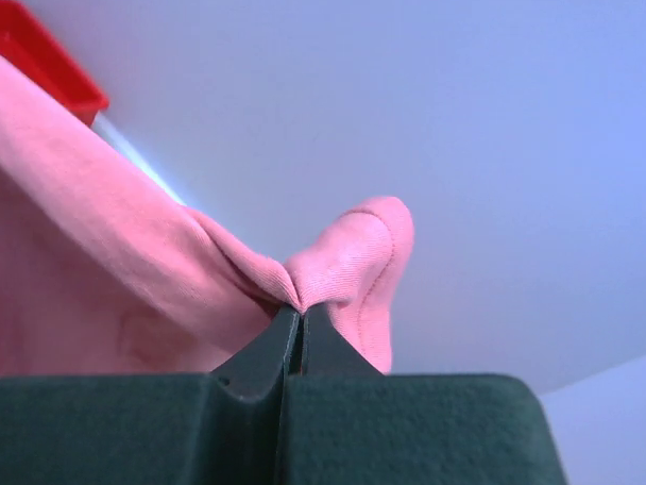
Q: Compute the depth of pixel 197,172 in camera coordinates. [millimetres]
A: 798 millimetres
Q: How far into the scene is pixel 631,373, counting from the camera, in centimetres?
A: 55.4 centimetres
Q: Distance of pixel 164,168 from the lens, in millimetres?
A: 833 millimetres
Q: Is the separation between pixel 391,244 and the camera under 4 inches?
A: nope
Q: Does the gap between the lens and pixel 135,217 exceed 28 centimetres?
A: nope
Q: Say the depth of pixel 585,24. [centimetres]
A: 45.4 centimetres
